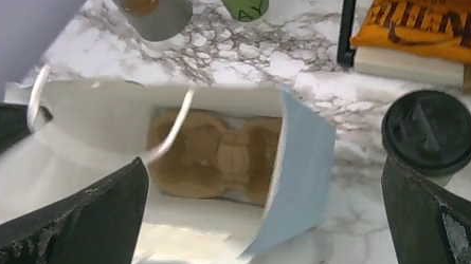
What's the spacing between the jaw tips and the takeout coffee at column 429, row 133?
=> 28.4 centimetres.
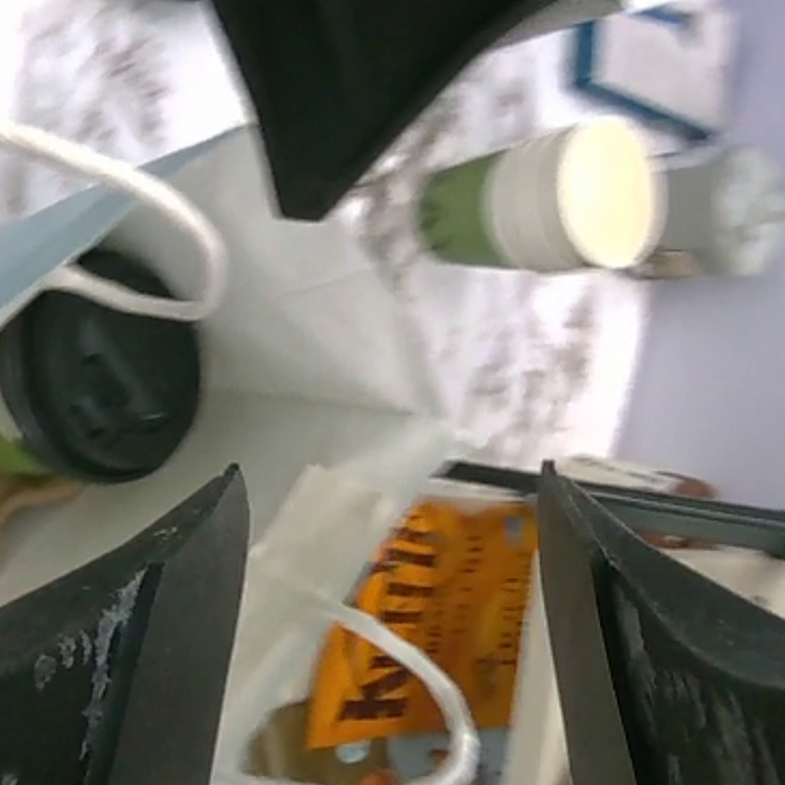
What's the spacing between the jaw tips and the takeout coffee at column 91, row 381?
=> 18.6 centimetres.
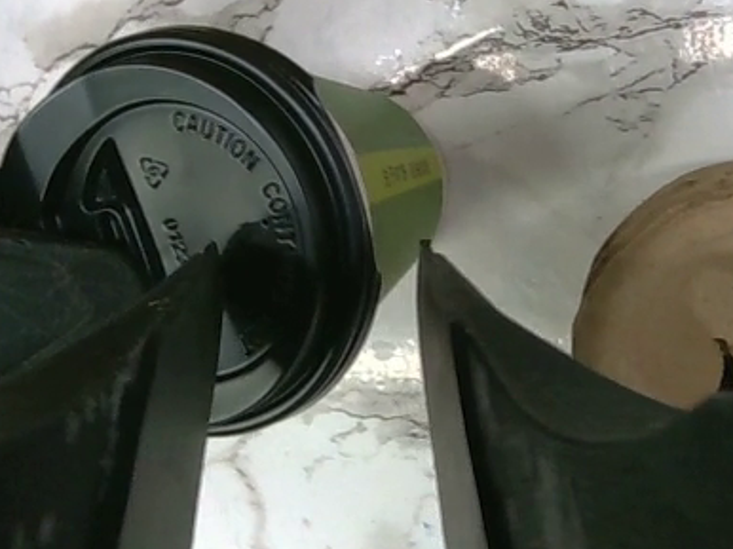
What's the spacing between the jaw tips and the lid at column 173, row 171?
=> 3.6 centimetres.
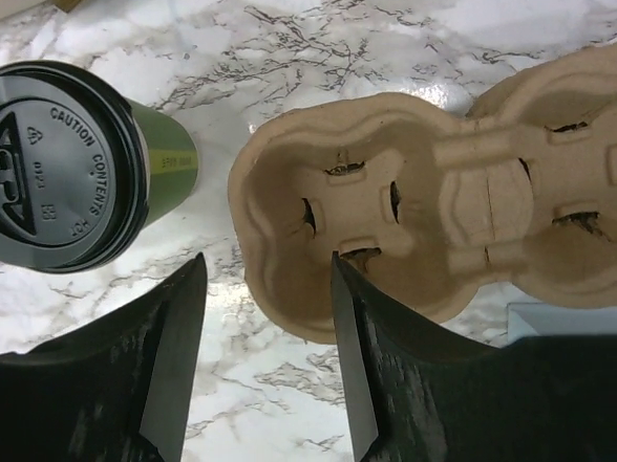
What's the spacing between the jaw tips and the lid at column 40, row 178?
=> 9.9 centimetres.
